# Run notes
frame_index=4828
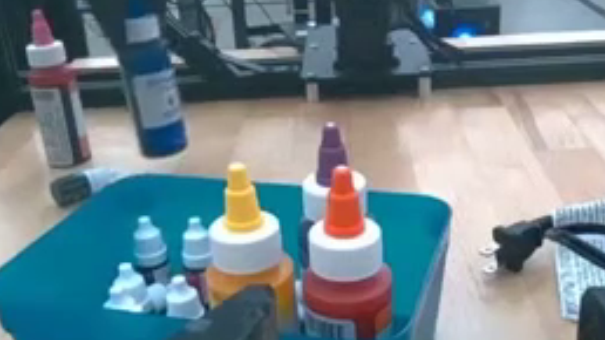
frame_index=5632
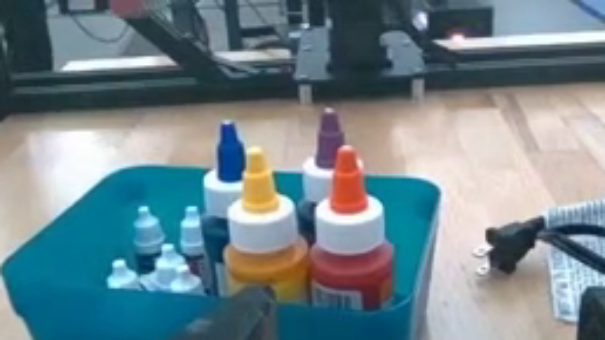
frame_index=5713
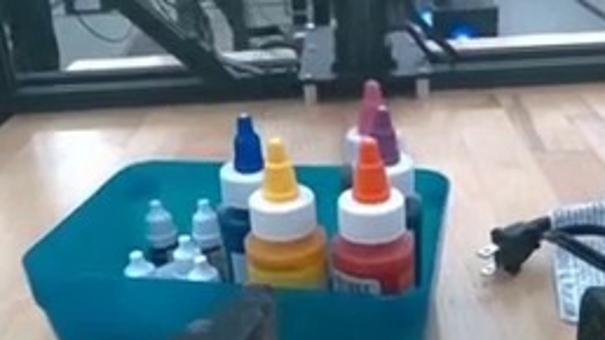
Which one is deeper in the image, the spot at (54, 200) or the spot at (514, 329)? the spot at (54, 200)
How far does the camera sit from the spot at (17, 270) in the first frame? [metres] 0.340 m
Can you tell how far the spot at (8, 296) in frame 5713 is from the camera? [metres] 0.447 m
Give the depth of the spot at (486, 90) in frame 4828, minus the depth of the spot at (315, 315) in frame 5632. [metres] 0.446 m
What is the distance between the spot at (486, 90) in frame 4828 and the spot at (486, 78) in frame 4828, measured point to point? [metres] 0.018 m
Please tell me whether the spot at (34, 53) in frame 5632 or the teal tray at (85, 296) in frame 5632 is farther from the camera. the spot at (34, 53) in frame 5632
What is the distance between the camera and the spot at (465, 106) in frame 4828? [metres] 0.688 m
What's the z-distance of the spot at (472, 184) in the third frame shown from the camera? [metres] 0.540 m
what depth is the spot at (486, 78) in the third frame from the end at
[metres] 0.738 m
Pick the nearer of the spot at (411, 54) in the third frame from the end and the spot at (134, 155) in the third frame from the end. the spot at (134, 155) in the third frame from the end
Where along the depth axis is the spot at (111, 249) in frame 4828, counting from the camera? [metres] 0.393 m
